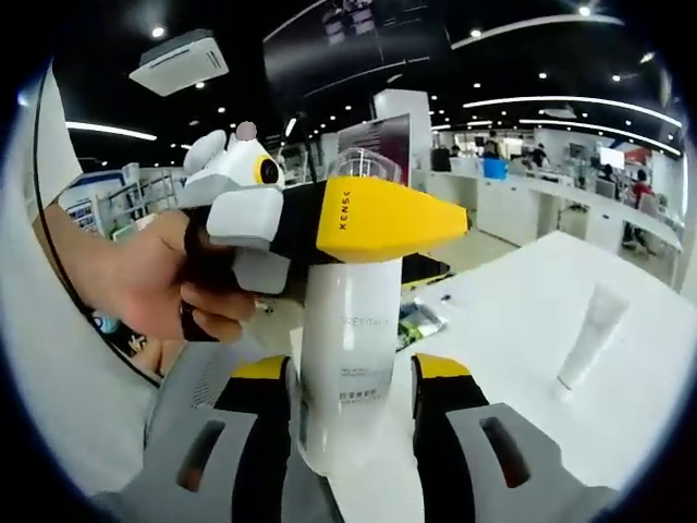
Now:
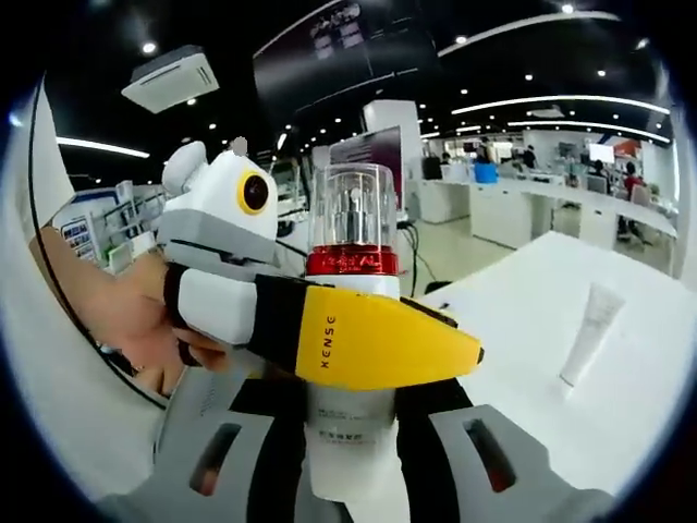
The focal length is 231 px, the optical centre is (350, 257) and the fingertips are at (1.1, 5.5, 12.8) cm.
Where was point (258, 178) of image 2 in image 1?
[271, 161]
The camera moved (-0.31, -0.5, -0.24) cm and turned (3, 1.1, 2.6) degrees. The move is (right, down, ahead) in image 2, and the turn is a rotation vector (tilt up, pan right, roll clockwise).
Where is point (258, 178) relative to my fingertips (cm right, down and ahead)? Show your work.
In image 1: (271, 161)
Lens distortion: small
With the camera's turn undone = (271, 161) rotated by (-3, -1.1, -2.6) degrees = (264, 178)
Disparity in x = 264 − 258 = 6 px, too small to triangulate
Estimated depth ≈ 13.5 cm
Right of the camera ≈ -6.0 cm
Down from the camera ≈ -5.2 cm
Offset = (right, down, depth) − fingertips = (-6.0, -5.2, 13.5) − (1.1, 5.5, 12.8) = (-7.1, -10.7, 0.7) cm
Between the fingers? no
